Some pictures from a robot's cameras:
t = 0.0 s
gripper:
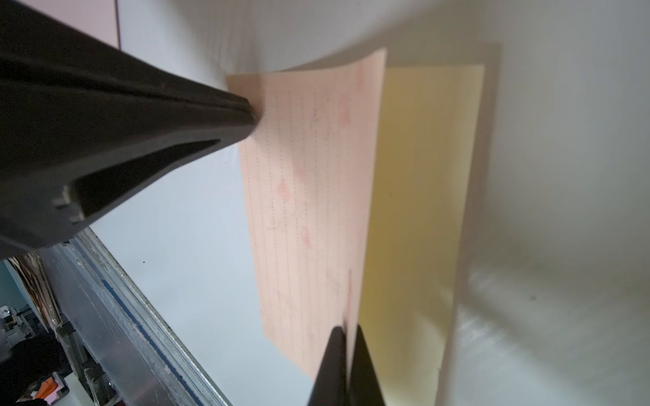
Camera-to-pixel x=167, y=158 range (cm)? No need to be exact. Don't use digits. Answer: Ten centimetres
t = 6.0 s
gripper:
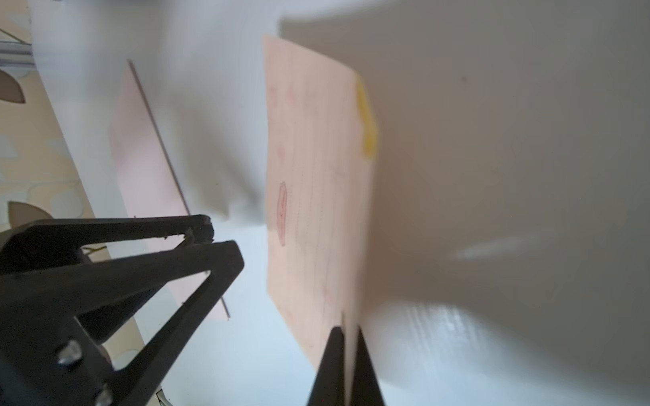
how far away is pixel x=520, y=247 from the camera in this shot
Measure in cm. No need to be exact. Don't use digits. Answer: Seven centimetres
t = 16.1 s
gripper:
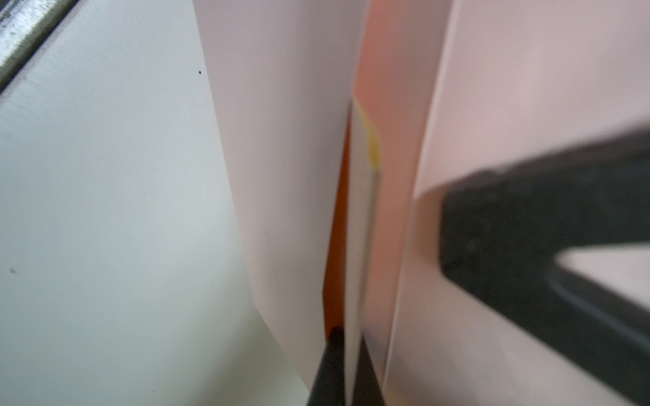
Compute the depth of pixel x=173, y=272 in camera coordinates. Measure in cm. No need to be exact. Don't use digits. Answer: Twenty-three centimetres
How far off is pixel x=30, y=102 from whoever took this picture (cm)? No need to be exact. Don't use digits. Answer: Sixteen centimetres
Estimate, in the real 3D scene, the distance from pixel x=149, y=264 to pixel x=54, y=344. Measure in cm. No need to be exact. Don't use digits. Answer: Eight centimetres
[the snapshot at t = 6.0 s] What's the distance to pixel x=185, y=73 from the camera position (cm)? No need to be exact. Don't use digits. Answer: Sixteen centimetres
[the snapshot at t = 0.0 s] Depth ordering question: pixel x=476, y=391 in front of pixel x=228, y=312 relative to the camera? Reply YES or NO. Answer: YES
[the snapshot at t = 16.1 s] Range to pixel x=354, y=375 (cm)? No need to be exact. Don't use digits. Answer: Seven centimetres
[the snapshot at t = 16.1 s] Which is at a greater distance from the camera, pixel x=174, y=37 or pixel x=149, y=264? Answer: Pixel x=149, y=264
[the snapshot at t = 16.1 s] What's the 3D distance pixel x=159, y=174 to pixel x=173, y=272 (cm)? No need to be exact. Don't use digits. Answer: Eight centimetres
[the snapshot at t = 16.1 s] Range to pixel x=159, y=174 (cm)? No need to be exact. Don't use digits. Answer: Twenty centimetres
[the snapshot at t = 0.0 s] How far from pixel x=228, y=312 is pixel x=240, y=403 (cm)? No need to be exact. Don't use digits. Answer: Eleven centimetres
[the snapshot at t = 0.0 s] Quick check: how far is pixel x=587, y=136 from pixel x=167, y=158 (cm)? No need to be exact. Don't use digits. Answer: Thirteen centimetres
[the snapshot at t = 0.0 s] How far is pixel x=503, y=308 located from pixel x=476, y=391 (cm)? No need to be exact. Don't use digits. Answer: Four centimetres
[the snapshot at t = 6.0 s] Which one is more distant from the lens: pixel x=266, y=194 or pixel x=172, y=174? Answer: Pixel x=172, y=174
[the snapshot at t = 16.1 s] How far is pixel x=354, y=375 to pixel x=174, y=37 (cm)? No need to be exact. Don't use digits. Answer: Twenty-one centimetres
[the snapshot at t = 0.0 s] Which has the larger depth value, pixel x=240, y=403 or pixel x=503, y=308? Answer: Pixel x=240, y=403
